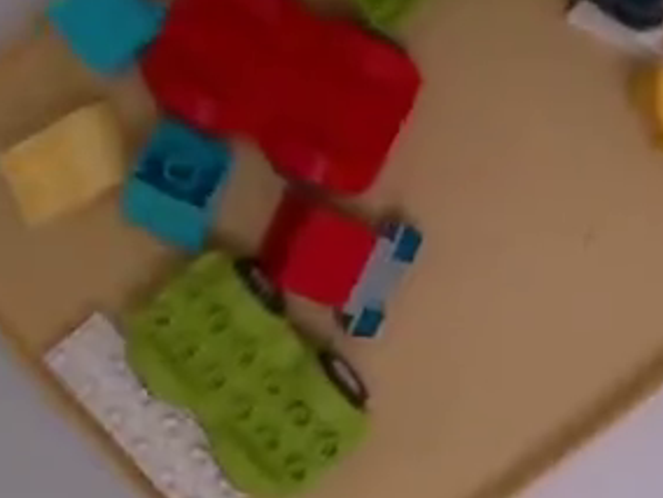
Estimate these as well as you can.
<question>How far is the surface at (85, 157) from where the picture was taken in cm? Use a full sentence.</question>
<answer>The camera is separated from the surface at (85, 157) by 34.5cm.</answer>
<question>What's the distance from my viewpoint to the yellow block near (61, 164) in cm? Use a full sentence.</question>
<answer>Relative to the camera, the yellow block near (61, 164) sits at a depth of 34.6cm.</answer>
<question>Quick one: depth of the surface at (619, 162) in cm? Use a full sentence.</question>
<answer>The surface at (619, 162) lies at roughly 35.2cm from the camera.</answer>
<question>Distance between the surface at (124, 174) and the yellow block near (61, 164) please
[cm] Use a full sentence.</question>
<answer>Between the surface at (124, 174) and the yellow block near (61, 164), the distance is 2.5cm.</answer>
<question>What distance is the surface at (449, 134) from the camera at in cm? Use a full sentence.</question>
<answer>The camera depth at the surface at (449, 134) is 35.4cm.</answer>
<question>Say the depth of the surface at (57, 279). [cm] Use a full sentence.</question>
<answer>The range from the camera to the surface at (57, 279) is 37.0cm.</answer>
<question>Camera distance of the surface at (101, 192) in cm? Use a full sentence.</question>
<answer>The distance between the camera and the surface at (101, 192) comes out to 34.7cm.</answer>
<question>What's the camera's distance to the surface at (124, 174) in cm? Use a full sentence.</question>
<answer>In this image, the depth of the surface at (124, 174) is roughly 35.5cm.</answer>
